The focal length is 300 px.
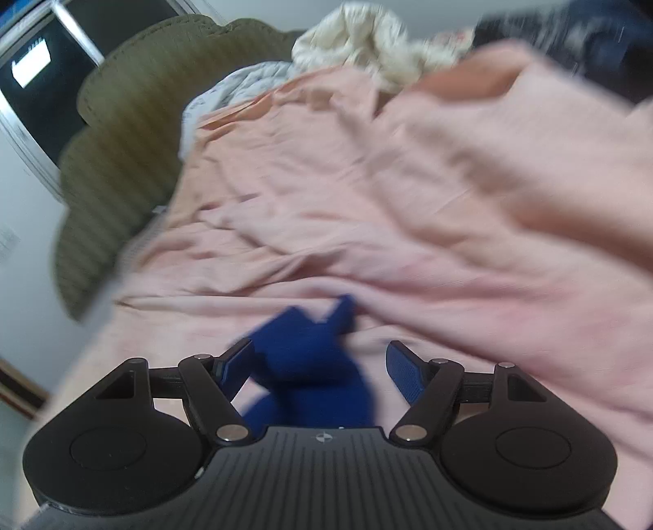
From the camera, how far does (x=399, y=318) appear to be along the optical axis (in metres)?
0.149

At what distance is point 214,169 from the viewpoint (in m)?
0.432

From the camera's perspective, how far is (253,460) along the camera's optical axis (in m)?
0.048

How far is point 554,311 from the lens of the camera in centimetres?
9.6

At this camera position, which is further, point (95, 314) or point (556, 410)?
point (95, 314)

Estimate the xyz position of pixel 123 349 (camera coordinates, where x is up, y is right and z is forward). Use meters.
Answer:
(-0.118, -0.309, 0.389)

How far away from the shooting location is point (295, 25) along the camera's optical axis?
1.379 metres

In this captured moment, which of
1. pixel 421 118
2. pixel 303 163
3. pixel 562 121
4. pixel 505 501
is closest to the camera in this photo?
pixel 505 501

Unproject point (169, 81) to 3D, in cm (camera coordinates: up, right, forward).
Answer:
(90.6, -71.9, 109.2)

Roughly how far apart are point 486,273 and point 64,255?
5.003 ft

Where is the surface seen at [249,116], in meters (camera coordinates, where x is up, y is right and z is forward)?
(0.262, -0.122, 0.450)

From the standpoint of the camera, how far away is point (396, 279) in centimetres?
16.2

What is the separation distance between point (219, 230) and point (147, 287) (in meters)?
0.177

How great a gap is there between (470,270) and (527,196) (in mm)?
48

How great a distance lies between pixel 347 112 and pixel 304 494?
11.42 inches

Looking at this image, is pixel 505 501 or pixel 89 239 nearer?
pixel 505 501

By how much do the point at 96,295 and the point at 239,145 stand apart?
1235 millimetres

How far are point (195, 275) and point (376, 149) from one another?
0.748 ft

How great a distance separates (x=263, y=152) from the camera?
0.395 meters

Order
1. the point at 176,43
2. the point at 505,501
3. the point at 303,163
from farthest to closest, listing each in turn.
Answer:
1. the point at 176,43
2. the point at 303,163
3. the point at 505,501

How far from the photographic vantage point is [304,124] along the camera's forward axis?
0.352 m

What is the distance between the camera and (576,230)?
0.100 metres

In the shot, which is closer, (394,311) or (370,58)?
(394,311)
